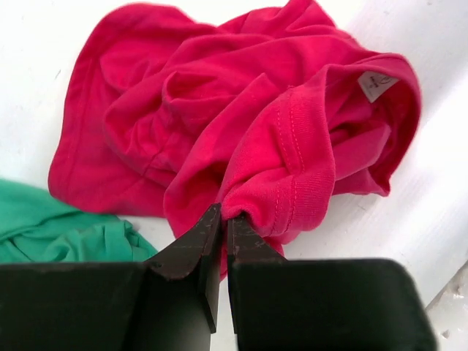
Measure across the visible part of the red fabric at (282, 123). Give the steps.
Actual size ≈ 30.6 cm
Endpoints: (67, 94), (409, 141)
Apparent size = √((409 - 67)² + (141 - 94)²) = 345 px
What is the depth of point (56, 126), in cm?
28.5
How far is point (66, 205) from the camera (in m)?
0.275
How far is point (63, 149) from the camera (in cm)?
27.3
